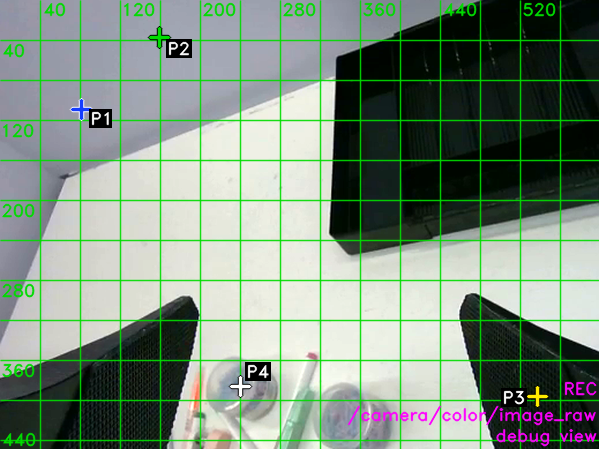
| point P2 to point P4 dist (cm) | 56.1 |
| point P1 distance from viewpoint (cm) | 88.9 |
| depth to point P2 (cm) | 74.4 |
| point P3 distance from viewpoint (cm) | 9.1 |
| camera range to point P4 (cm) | 47.5 |
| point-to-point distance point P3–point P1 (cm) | 95.5 |
